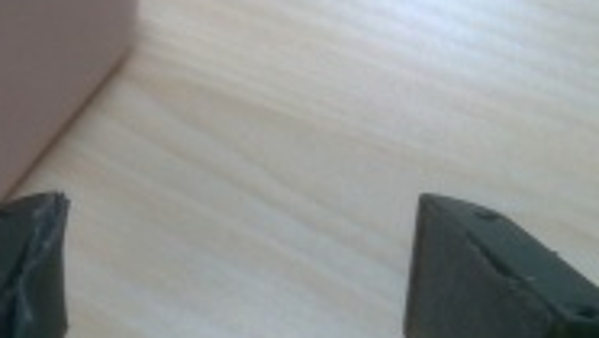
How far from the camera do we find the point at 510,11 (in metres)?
0.216

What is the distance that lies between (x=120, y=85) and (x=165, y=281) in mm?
61

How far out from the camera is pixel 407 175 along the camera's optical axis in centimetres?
18.0

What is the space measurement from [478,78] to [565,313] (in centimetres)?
13.3

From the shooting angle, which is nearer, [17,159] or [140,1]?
[17,159]

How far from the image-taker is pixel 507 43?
20.9 cm

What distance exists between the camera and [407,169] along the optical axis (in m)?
0.181

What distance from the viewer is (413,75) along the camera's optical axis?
0.654 feet

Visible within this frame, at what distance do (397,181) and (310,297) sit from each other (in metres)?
0.039

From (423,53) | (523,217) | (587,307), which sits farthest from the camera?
(423,53)

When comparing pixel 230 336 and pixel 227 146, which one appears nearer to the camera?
pixel 230 336

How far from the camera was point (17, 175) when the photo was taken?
163 millimetres

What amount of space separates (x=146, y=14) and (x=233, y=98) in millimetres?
41

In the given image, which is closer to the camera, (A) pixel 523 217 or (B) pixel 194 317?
(B) pixel 194 317

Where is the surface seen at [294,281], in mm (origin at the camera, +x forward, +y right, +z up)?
(160, -2, -26)

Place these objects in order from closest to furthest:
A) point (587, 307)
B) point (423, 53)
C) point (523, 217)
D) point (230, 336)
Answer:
point (587, 307) → point (230, 336) → point (523, 217) → point (423, 53)

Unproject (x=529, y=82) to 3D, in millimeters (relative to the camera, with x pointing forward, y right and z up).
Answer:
(201, 60, 23)

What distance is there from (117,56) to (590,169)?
124mm

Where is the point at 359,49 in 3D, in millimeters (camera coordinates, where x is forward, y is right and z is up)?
(203, 15, 33)

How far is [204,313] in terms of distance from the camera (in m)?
0.153

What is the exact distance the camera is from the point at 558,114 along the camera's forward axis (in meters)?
0.195

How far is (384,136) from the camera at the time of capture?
7.34 inches

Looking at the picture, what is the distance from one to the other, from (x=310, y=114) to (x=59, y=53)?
6.7 centimetres
